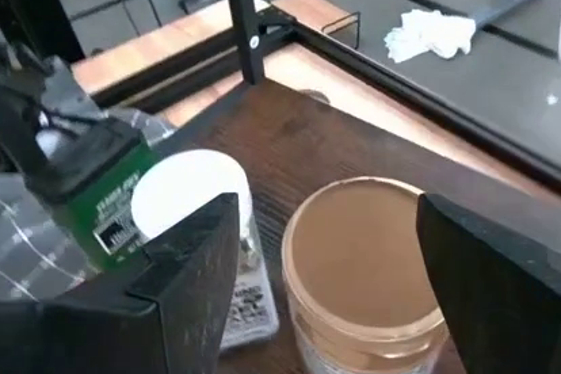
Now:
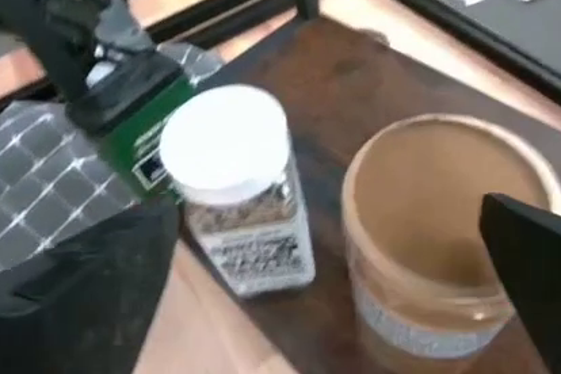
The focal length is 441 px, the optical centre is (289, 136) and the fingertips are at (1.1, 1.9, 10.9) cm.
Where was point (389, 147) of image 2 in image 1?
[324, 205]
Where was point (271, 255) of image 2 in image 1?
[238, 308]
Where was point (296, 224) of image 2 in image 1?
[260, 276]
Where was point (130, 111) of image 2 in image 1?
[92, 179]
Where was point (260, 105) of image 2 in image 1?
[223, 166]
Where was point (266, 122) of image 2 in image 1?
[229, 181]
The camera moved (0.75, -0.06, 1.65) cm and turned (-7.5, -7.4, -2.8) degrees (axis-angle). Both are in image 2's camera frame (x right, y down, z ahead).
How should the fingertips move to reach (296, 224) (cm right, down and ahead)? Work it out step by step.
Match in image 1: (260, 276)
Lens distortion: small
With the camera's turn undone = (260, 276) rotated by (7.5, 7.4, 2.8) degrees = (312, 214)
Disparity in x = 312 - 296 = 16 px
Pixels from centre = 312 - 289 = 23 px
Depth = (focal length * move right - pixels from centre * move ahead) / disparity = (441 * 0.75 - 23 * 1.65) / 16 = (330.75 - 37.95) / 16 = 292.8 / 16 = 18.3 cm
Right of the camera = (x - centre x) * depth / focal length = (296 - 289) * 18.3 / 441 = 0.3 cm
Down from the camera = (y - centre y) * depth / focal length = (224 - 136) * 18.3 / 441 = 3.7 cm
Offset = (right, down, depth) - fingertips = (0.3, 3.7, 18.3) - (1.1, 1.9, 10.9) = (-0.8, 1.8, 7.4) cm
Between the fingers? no
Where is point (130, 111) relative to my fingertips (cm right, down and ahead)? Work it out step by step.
Match in image 1: (92, 179)
Lens distortion: small
With the camera's turn undone = (92, 179) rotated by (7.5, 7.4, 2.8) degrees = (157, 113)
Disparity in x = 157 - 130 = 27 px
Pixels from centre = 157 - 289 = -132 px
Depth = (focal length * move right - pixels from centre * move ahead) / disparity = (441 * 0.75 - (-132) * 1.65) / 27 = (330.75 - (-217.8)) / 27 = 548.55 / 27 = 20.3 cm
Right of the camera = (x - centre x) * depth / focal length = (130 - 289) * 20.3 / 441 = -7.3 cm
Down from the camera = (y - centre y) * depth / focal length = (111 - 136) * 20.3 / 441 = -1.2 cm
Offset = (right, down, depth) - fingertips = (-7.3, -1.2, 20.3) - (1.1, 1.9, 10.9) = (-8.4, -3.1, 9.4) cm
Between the fingers? no
